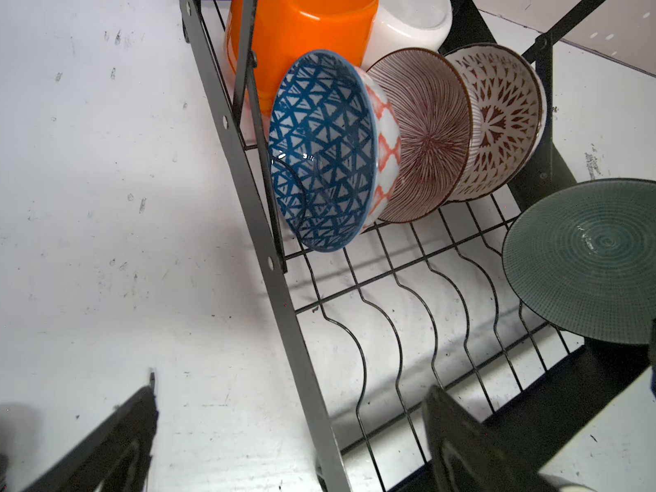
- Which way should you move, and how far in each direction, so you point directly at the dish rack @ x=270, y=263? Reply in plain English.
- 0.9 cm to the left and 0.1 cm up, then it's aligned.
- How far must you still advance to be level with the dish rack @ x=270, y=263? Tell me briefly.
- The dish rack @ x=270, y=263: 8.2 cm.
